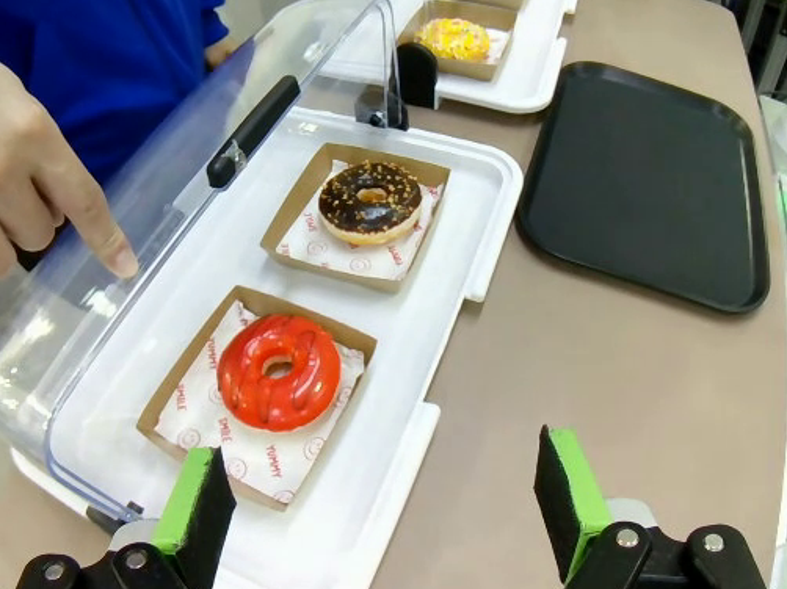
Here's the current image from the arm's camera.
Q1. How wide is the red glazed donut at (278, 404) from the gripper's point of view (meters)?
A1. Roughly 0.090 m.

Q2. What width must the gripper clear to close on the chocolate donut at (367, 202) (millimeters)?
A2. It's about 92 mm across.

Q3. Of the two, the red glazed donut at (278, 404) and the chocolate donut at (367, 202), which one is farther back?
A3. My answer is the chocolate donut.

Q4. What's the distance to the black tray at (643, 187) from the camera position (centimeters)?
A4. Somewhere near 53.1 cm.

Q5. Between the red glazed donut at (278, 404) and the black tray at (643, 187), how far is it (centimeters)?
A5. Looks like 43.0 cm.

